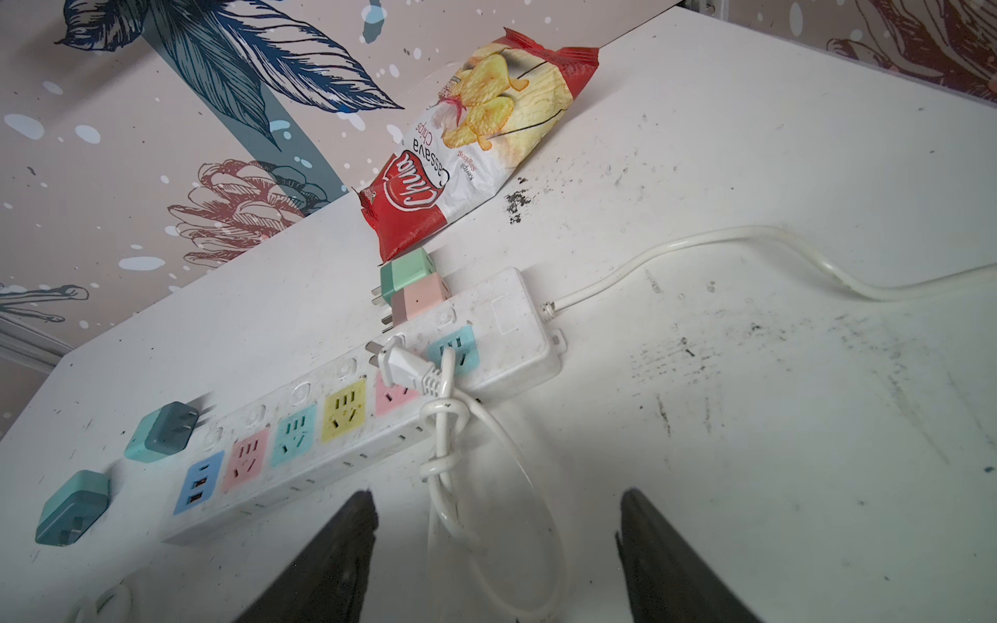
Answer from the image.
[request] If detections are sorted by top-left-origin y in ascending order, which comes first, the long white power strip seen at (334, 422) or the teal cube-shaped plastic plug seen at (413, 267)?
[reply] the teal cube-shaped plastic plug
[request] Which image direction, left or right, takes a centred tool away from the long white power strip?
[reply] right
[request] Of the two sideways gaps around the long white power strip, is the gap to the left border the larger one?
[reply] no
